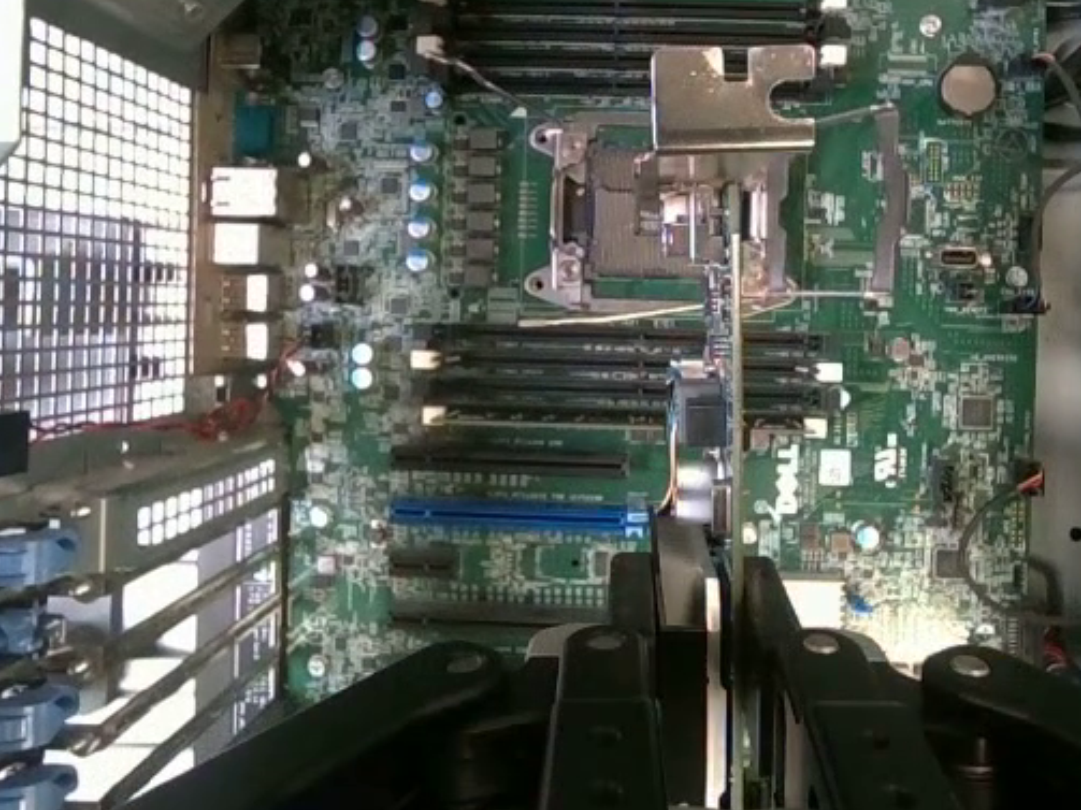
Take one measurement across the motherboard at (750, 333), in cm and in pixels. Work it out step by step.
Physical size: about 28.5 cm
Edges: (284, 338), (1034, 330)
Size in pixels = sqrt((1034 - 284)^2 + (338 - 330)^2) = 750 px
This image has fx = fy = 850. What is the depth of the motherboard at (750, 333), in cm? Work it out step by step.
Distance = focal length * physical size / size in pixels = 850 * 28.5 / 750 = 32.3 cm
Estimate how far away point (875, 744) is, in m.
0.082
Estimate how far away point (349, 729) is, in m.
0.086
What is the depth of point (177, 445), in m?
0.277
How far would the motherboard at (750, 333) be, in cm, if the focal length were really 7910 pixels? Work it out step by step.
Distance = focal length * physical size / size in pixels = 7910 * 28.5 / 750 = 300.6 cm
